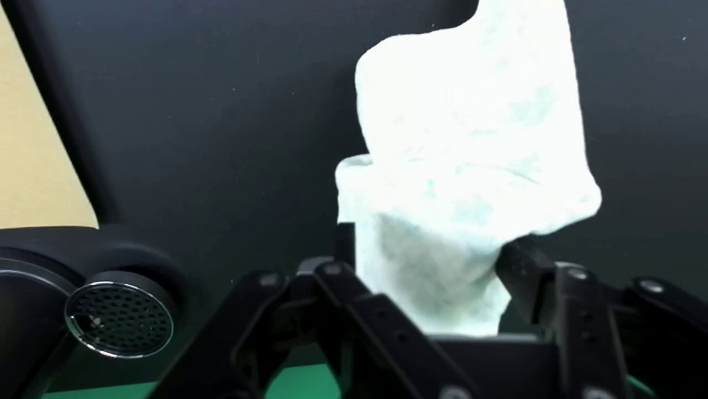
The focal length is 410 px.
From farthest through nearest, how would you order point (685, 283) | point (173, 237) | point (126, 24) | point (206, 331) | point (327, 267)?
point (685, 283)
point (173, 237)
point (126, 24)
point (327, 267)
point (206, 331)

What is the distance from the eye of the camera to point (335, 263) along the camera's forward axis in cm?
12.6

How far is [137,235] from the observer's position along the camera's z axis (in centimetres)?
35.4

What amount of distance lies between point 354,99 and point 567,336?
25.0 cm

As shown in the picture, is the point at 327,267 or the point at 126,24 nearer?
the point at 327,267

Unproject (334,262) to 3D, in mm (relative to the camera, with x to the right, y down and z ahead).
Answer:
(-7, 19, 126)

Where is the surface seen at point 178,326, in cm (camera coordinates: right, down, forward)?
(-17.8, 12.4, 40.7)

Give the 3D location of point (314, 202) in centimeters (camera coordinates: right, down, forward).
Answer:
(-3.6, 0.1, 35.0)

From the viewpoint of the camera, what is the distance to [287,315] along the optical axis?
0.112m

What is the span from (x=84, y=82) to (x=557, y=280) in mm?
325

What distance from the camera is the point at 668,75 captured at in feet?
1.053

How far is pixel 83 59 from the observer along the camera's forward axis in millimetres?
284

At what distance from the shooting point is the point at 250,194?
1.125ft

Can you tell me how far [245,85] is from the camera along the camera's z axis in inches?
11.81

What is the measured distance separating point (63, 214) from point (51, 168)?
4.2 cm

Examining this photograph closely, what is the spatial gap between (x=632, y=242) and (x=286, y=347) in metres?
0.405

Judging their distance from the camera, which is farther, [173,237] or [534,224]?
[173,237]

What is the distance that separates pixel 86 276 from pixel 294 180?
0.216 metres

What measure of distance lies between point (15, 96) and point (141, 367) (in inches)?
11.36

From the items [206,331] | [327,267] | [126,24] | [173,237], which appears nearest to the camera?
[206,331]

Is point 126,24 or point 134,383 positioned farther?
point 134,383

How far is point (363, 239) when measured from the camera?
0.182 metres

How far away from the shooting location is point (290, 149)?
1.069ft
